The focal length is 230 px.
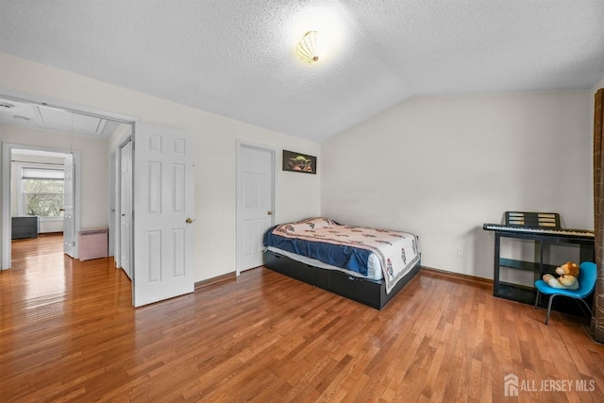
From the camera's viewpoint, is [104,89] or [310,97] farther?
[310,97]

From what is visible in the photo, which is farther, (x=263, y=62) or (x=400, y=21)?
(x=263, y=62)

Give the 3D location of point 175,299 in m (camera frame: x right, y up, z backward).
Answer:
(-1.51, -1.17, -2.75)

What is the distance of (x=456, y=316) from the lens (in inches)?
94.7

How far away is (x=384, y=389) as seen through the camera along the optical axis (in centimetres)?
149

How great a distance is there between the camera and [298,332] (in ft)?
6.88

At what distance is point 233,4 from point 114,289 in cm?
350

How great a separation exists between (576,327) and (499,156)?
6.80ft

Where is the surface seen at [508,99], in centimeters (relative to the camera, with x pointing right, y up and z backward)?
(279, 138, -312)

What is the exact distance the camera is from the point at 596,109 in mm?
2064

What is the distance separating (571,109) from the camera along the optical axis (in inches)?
110

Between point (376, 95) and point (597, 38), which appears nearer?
point (597, 38)

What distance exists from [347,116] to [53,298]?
4777 millimetres

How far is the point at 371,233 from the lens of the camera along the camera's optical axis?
12.1 ft

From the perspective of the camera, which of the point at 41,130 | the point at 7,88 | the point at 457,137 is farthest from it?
the point at 41,130

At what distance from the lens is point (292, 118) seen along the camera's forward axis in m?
3.77

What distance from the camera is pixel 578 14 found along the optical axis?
173 centimetres

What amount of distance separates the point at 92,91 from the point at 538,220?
528cm

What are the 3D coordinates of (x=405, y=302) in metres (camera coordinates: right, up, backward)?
(1.21, -1.19, -2.71)

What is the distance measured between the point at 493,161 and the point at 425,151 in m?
0.89

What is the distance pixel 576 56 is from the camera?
85.5 inches

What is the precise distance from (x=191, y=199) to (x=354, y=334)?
2.39 m

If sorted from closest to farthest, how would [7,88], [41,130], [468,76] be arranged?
[7,88] → [468,76] → [41,130]
